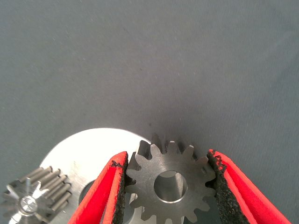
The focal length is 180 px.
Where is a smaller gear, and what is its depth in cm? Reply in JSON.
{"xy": [170, 183], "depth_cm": 8.6}
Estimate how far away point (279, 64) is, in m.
0.156
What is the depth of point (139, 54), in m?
0.159
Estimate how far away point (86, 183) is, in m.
0.158
